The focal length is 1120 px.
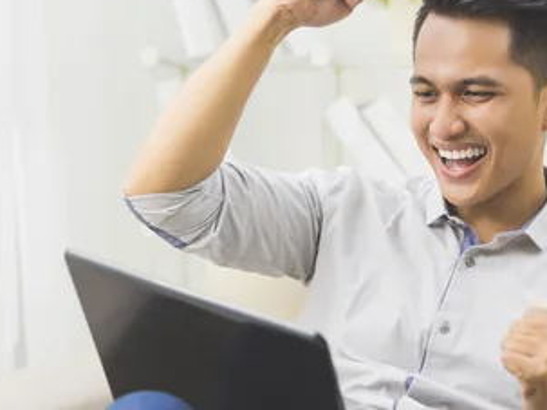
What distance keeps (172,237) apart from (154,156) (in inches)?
4.1

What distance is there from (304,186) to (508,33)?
1.04 ft

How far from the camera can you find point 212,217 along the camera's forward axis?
1.32 metres

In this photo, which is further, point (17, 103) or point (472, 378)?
point (17, 103)

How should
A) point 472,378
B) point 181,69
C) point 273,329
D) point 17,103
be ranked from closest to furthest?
point 273,329
point 472,378
point 17,103
point 181,69

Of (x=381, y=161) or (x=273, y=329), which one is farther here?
(x=381, y=161)

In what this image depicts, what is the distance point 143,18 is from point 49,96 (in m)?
0.34

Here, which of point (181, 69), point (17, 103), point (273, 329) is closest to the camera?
point (273, 329)

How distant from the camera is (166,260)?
2.27 m

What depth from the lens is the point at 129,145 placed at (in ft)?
7.40

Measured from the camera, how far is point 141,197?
1.29m

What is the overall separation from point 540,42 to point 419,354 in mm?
379

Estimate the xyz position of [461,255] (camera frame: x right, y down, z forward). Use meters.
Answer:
(0.22, 0.06, 1.30)

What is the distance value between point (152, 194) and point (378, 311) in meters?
0.29

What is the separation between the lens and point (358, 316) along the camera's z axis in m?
1.31

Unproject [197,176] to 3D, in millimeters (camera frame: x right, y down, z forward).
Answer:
(-87, -33, 1279)

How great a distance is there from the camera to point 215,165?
50.7 inches

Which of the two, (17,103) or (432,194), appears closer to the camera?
(432,194)

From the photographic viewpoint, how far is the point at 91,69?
2120mm

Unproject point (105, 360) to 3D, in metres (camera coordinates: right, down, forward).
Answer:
(-0.16, 0.15, 1.07)

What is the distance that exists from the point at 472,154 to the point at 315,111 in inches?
35.4

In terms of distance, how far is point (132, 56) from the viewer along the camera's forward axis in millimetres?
2253

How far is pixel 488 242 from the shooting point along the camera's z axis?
132 centimetres
